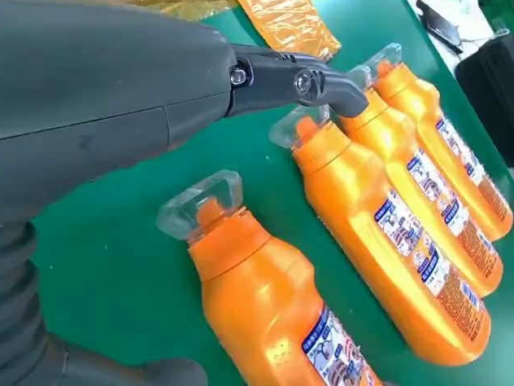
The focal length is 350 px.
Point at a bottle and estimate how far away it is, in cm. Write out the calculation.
Position in the image: (429, 300)
Edge pixels: (293, 110), (472, 360)
Span in the image = sqrt((472 - 293)^2 + (360 - 110)^2) = 307 px
Physical span ≈ 28.0 cm
Depth = focal length * physical span / span in the image = 350 * 28.0 / 307 = 31.9 cm
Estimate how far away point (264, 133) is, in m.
0.32
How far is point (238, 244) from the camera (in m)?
0.22
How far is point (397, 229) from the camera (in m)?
0.31
